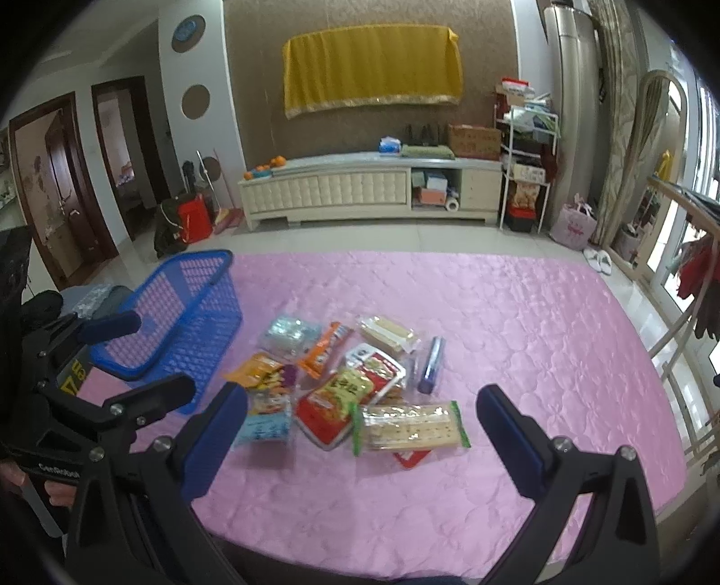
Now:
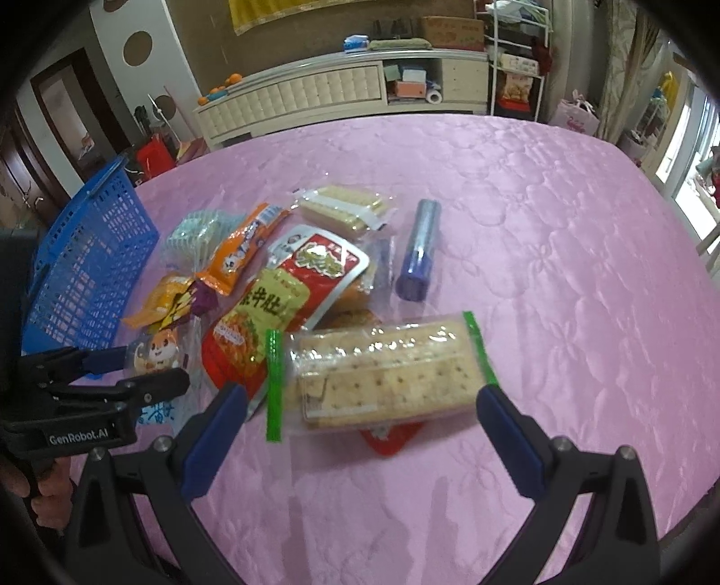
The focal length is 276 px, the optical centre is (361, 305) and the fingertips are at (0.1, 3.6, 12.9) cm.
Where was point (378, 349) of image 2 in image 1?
[407, 415]
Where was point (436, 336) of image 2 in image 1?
[437, 411]
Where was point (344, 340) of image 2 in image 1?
[391, 410]
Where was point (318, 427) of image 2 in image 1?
[378, 449]
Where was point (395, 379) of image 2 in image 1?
[416, 429]
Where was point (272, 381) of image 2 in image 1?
[354, 427]
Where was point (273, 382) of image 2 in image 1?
[354, 427]
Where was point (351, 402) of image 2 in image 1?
[394, 438]
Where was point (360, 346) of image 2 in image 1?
[399, 413]
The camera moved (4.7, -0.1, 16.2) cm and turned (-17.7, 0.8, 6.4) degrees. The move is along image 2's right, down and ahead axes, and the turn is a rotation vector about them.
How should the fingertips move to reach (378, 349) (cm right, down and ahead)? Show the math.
Match in image 1: (407, 415)
Lens distortion: too large to triangulate
Depth ≈ 15.0 cm
Right of the camera = (x - centre x) × depth / focal length = (378 - 361) × 15.0 / 276 = 0.9 cm
Down from the camera = (y - centre y) × depth / focal length = (349 - 305) × 15.0 / 276 = 2.4 cm
Offset = (right, down, depth) - fingertips = (0.9, 2.4, 15.0) - (0.1, 3.6, 12.9) = (0.8, -1.2, 2.1) cm
Between the fingers? no
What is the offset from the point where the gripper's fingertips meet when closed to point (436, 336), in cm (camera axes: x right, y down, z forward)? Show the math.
Match in image 1: (437, 411)
Lens distortion: too large to triangulate
Depth ≈ 15.5 cm
Right of the camera ≈ 4.4 cm
Down from the camera ≈ 1.8 cm
Offset = (right, down, depth) - fingertips = (4.4, 1.8, 15.5) - (0.1, 3.6, 12.9) = (4.3, -1.8, 2.6) cm
Between the fingers? no
